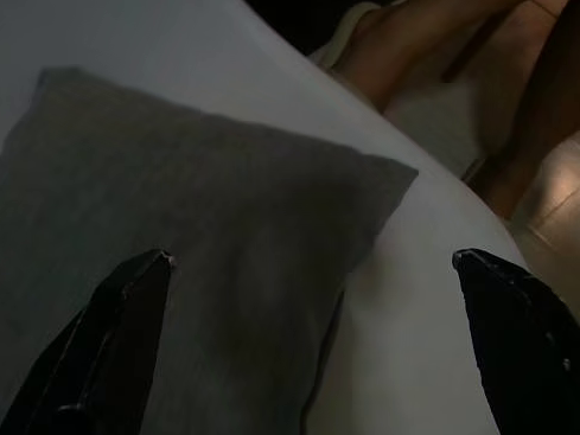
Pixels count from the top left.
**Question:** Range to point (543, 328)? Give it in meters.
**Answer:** 0.08 m.

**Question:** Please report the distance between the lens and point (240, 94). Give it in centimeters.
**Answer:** 36 cm.

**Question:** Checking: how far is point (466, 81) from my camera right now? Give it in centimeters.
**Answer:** 86 cm.

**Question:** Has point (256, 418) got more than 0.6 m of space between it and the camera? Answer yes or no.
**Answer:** No.

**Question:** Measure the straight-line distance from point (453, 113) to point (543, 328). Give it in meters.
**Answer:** 0.82 m.

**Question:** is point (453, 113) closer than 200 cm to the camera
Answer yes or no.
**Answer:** Yes.

